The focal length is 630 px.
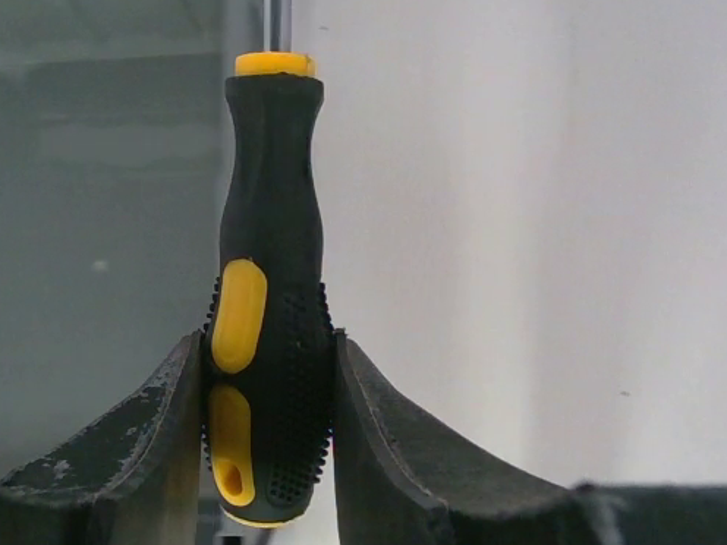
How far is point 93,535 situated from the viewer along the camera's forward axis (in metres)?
0.047

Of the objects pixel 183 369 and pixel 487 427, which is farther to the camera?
pixel 487 427

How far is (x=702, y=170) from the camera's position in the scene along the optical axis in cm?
51.0

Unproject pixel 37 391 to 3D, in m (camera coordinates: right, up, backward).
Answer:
(-0.265, -0.097, -0.480)

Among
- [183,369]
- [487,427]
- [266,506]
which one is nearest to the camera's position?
[183,369]

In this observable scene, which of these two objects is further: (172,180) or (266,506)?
(172,180)

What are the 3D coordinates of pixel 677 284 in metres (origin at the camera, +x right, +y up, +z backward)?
(0.230, -0.009, -0.503)

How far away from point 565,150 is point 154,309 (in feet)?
1.124

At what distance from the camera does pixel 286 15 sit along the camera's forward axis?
50.4 cm

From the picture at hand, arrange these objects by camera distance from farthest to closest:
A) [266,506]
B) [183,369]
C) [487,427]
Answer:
[487,427] → [266,506] → [183,369]

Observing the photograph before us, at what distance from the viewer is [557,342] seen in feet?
1.633

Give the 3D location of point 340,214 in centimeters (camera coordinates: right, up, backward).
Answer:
(-2.0, 4.6, -50.0)

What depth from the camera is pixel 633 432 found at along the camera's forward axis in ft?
1.622

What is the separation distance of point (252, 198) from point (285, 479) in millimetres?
61

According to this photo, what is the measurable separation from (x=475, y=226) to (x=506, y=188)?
0.038 m

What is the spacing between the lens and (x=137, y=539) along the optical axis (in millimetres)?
60

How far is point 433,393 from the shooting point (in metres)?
0.492

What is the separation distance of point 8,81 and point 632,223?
20.26 inches

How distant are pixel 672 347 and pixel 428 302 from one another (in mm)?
180

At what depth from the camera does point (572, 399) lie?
49.5 cm

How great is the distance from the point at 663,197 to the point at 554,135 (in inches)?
3.62

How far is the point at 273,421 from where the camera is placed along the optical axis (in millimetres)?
130
